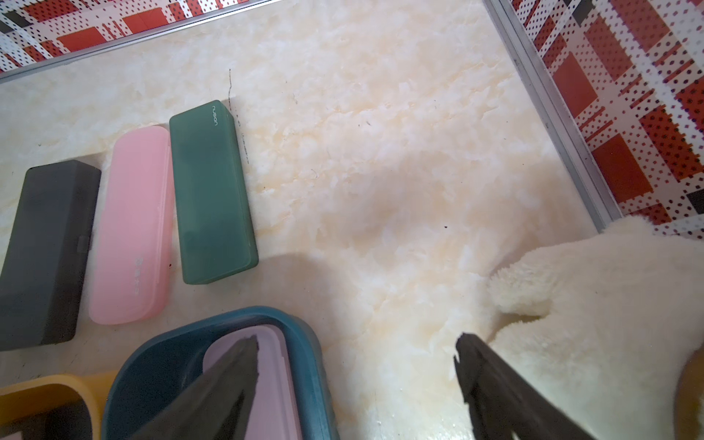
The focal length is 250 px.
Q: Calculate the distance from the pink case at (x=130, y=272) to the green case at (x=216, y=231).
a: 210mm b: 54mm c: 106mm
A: c
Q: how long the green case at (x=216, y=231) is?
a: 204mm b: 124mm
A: a
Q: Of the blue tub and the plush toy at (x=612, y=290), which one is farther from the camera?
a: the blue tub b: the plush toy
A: a
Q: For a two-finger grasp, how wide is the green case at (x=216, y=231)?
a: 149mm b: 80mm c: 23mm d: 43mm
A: b
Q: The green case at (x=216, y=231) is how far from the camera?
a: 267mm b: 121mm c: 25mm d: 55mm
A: a
